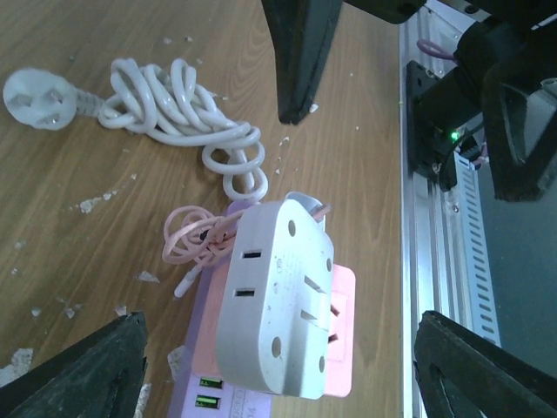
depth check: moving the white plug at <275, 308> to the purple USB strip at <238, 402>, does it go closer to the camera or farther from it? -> farther
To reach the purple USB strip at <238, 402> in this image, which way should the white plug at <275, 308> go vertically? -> down
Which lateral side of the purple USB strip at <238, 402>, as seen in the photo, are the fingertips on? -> right
